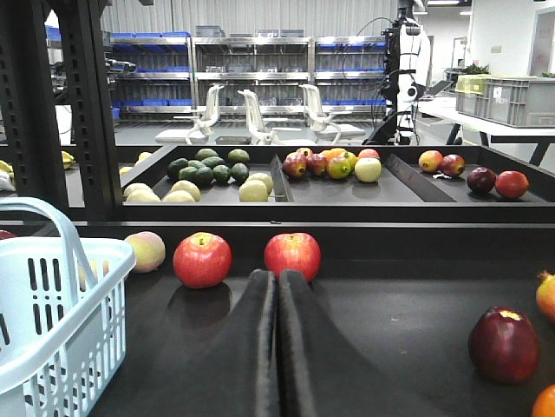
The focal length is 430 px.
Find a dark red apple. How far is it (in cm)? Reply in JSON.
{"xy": [504, 345], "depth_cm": 49.4}
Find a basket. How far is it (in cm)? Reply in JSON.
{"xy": [74, 332], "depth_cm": 39.1}
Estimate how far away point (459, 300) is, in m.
0.71
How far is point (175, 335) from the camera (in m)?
0.62
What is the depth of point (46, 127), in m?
0.87
